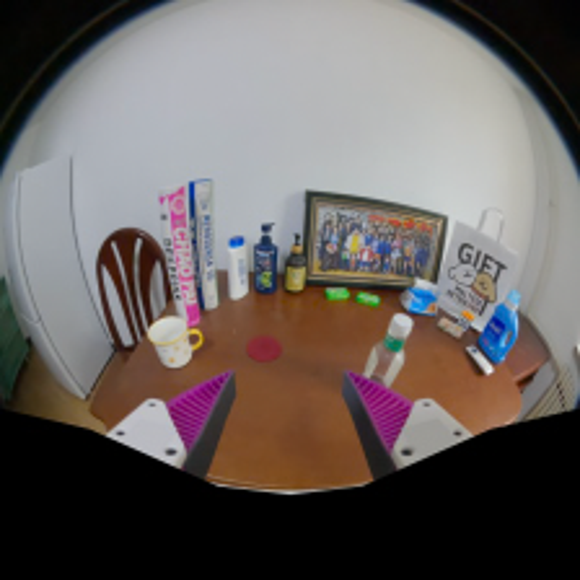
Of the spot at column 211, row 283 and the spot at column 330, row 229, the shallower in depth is the spot at column 211, row 283.
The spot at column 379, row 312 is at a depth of 72.4 centimetres.
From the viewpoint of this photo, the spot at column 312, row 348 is 56.6 centimetres away.
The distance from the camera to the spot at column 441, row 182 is 72.9 centimetres.
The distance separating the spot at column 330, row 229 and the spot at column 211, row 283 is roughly 45.0 centimetres.
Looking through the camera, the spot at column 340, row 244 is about 80.4 centimetres away.
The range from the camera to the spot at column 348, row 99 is 59.0 centimetres.
